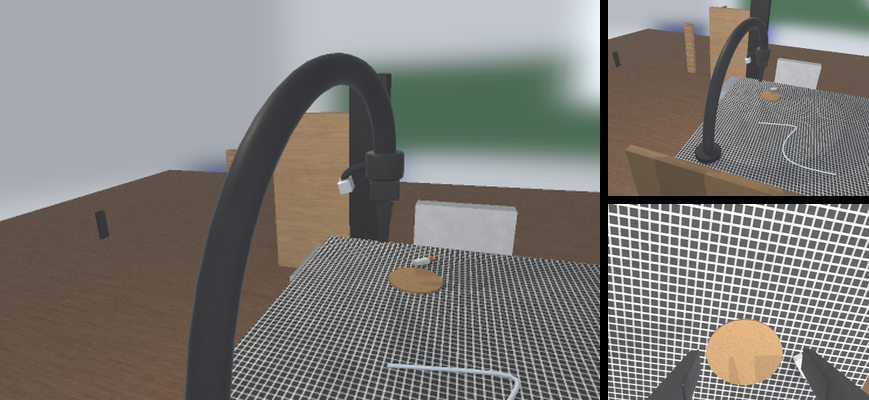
The range from the camera to the point at (x=822, y=303) is seven inches.
From where the picture was taken, the coaster seen at (x=744, y=351) is about eight inches away.
distance from the coaster seen at (x=744, y=351) to the point at (x=711, y=273) is roughly four inches
Measured in 3D, the distance from the point at (x=621, y=322) to the point at (x=726, y=237) is seven inches.
Along the camera's viewing axis, the point at (x=621, y=322) is eight inches out.
In this image, the depth of the point at (x=789, y=324) is roughly eight inches.
The depth at the point at (x=726, y=237) is seven inches.
The distance of the point at (x=789, y=324) from the point at (x=748, y=328) is about two inches.
